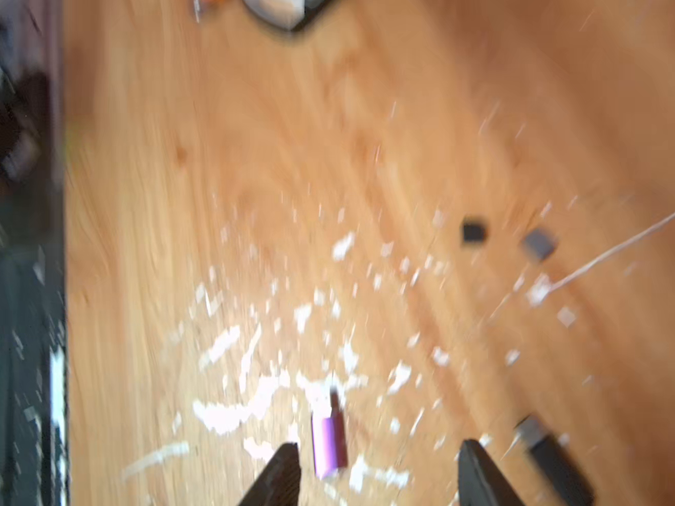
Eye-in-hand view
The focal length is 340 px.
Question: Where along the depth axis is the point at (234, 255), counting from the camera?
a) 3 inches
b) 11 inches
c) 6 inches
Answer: b)

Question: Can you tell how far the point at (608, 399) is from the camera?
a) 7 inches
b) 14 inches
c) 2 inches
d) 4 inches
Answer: a)

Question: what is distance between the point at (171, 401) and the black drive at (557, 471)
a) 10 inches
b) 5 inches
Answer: a)

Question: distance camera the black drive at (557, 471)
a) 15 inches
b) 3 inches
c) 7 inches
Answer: c)

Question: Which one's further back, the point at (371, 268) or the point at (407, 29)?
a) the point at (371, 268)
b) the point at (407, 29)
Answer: b)

